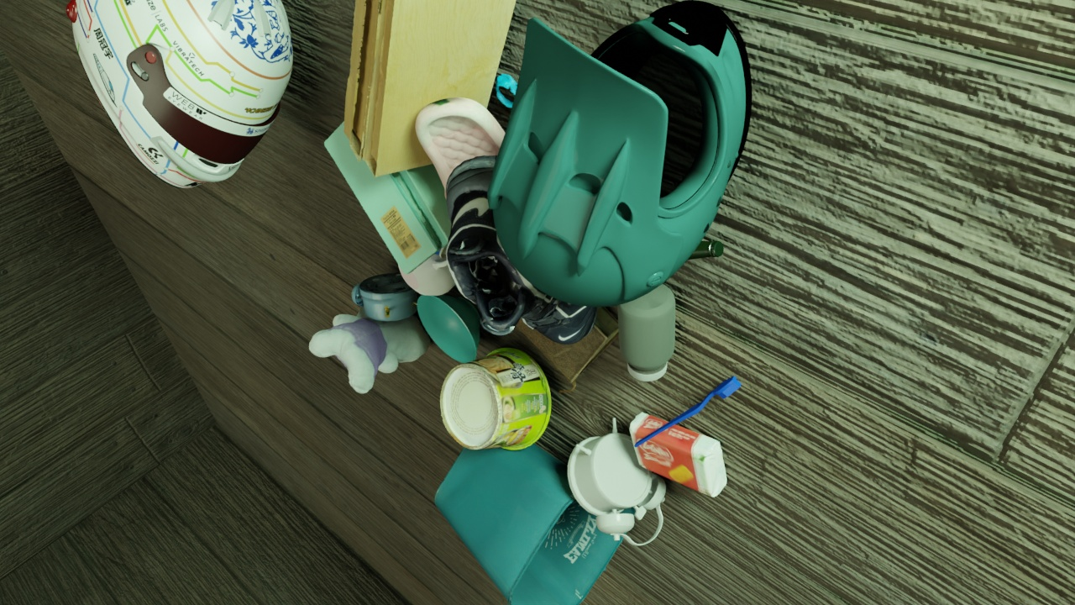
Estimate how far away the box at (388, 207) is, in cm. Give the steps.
Edges: (339, 125), (422, 263)
Real size ≈ 18.8 cm
Size in pixels = sqrt((422 - 339)^2 + (263 - 125)^2) = 161 px
Focal length ≈ 770 px
Depth = focal length * real size / size in pixels = 770 * 18.8 / 161 = 89.9 cm
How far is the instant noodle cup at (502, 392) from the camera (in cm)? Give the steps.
Edges: (439, 398), (551, 398)
Real size ≈ 15.6 cm
Size in pixels = 551 - 439 = 112 px
Depth = focal length * real size / size in pixels = 770 * 15.6 / 112 = 107.2 cm
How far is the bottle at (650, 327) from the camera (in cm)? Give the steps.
Edges: (653, 289), (653, 381)
Real size ≈ 9.8 cm
Size in pixels = 381 - 289 = 92 px
Depth = focal length * real size / size in pixels = 770 * 9.8 / 92 = 82.0 cm
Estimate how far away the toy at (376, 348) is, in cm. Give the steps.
Edges: (309, 349), (429, 341)
Real size ≈ 19.1 cm
Size in pixels = sqrt((429 - 309)^2 + (349 - 341)^2) = 120 px
Depth = focal length * real size / size in pixels = 770 * 19.1 / 120 = 122.6 cm
